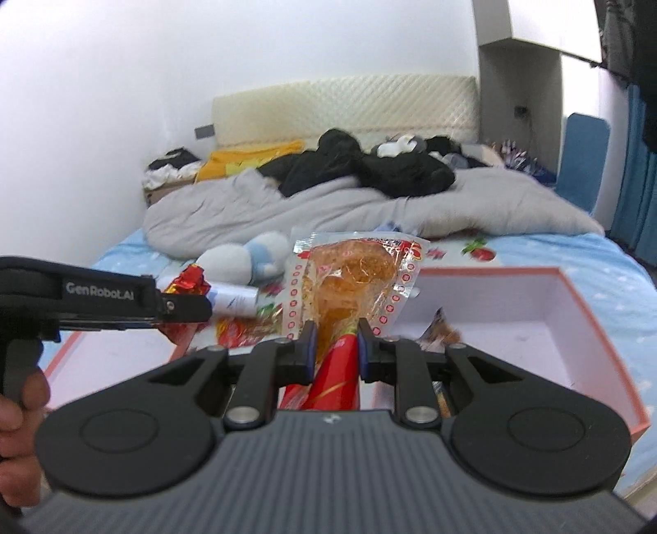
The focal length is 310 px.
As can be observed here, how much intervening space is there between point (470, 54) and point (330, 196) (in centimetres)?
167.6

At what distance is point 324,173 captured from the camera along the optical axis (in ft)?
3.254

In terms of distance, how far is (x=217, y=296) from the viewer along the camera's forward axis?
54.1 centimetres

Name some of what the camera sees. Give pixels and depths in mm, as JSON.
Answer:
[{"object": "orange snack bag", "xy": [353, 279], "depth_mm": 161}, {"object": "pink box", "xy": [574, 311], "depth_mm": 351}]

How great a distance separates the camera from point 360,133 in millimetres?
1857

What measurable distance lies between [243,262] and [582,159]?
5.834 feet

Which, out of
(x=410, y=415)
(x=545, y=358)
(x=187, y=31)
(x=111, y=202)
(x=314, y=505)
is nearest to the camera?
(x=314, y=505)

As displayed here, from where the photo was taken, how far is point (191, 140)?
6.646 feet

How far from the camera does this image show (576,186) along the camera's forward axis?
51.75 inches

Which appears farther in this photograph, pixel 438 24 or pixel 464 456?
pixel 438 24

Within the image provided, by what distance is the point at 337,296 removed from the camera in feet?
0.505

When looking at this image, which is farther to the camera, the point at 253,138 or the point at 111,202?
the point at 253,138

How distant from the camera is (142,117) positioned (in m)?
1.651

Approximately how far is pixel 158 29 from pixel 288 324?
8.603 feet

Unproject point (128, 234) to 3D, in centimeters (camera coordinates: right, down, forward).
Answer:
(-130.2, -12.1, 161.4)

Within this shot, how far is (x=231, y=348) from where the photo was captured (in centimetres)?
50.5

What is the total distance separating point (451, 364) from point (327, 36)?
7.011 feet

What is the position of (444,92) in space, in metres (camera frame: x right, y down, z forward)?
(0.719, -1.053, 1.696)
